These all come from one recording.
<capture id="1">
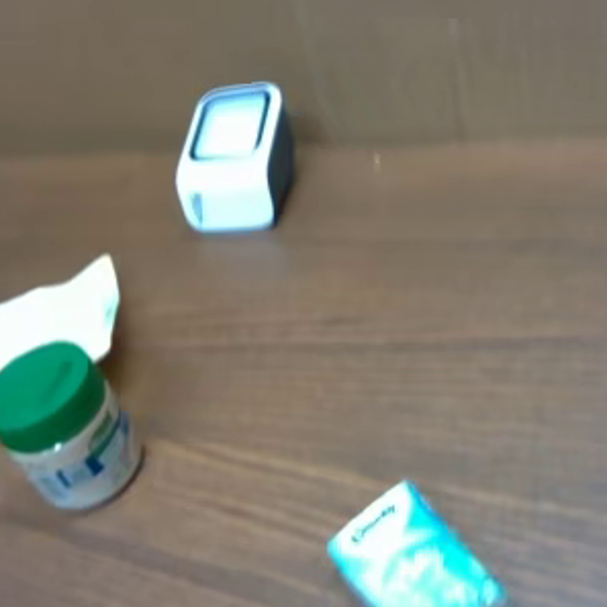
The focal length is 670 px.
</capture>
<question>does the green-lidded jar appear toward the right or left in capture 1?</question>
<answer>left</answer>
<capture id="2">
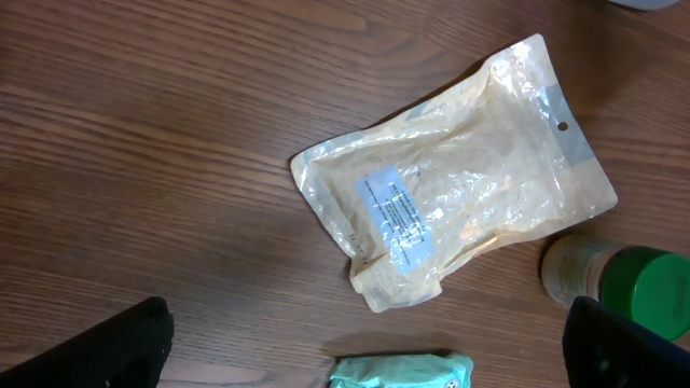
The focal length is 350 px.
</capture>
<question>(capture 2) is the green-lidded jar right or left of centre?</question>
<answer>right</answer>
